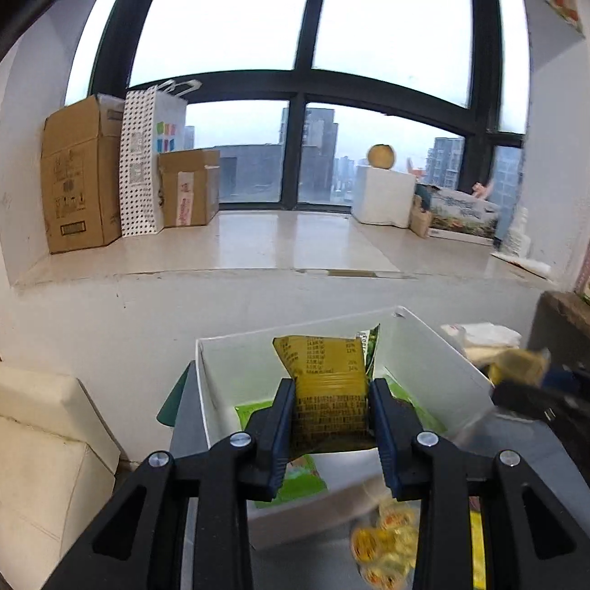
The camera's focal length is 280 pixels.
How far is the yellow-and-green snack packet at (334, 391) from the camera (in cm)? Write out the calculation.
True size ~ 3.0 cm
Edge pixels: (295, 395), (367, 388)
Apparent size = sqrt((367 - 295)**2 + (395 - 388)**2) = 72 px
Depth = focal length * true size / apparent size = 280 * 3.0 / 72 = 11.7 cm
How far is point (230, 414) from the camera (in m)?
0.336
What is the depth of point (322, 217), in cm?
83.4
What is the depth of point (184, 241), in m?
0.550
